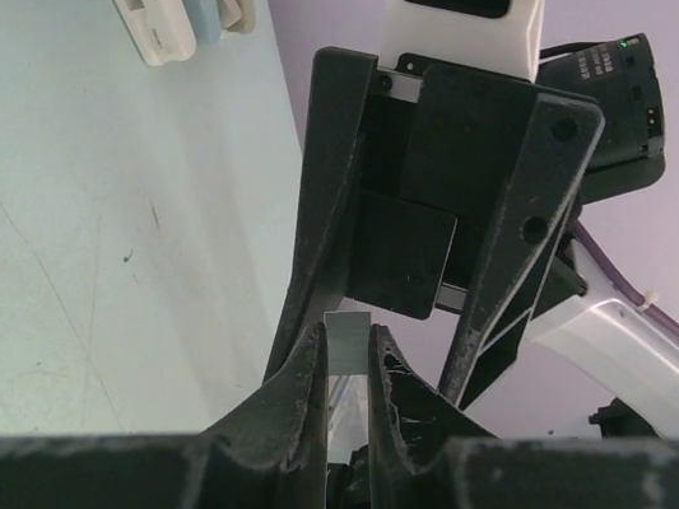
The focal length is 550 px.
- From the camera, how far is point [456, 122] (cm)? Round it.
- Roughly 19 centimeters.
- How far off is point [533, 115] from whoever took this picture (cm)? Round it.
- It's 17 centimeters away.
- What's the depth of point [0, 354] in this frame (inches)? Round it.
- Around 12 inches.
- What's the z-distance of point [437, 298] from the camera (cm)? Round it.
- It's about 22 centimeters away.
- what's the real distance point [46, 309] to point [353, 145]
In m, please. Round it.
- Best guess: 0.24 meters.
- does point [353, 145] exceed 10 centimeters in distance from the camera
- yes
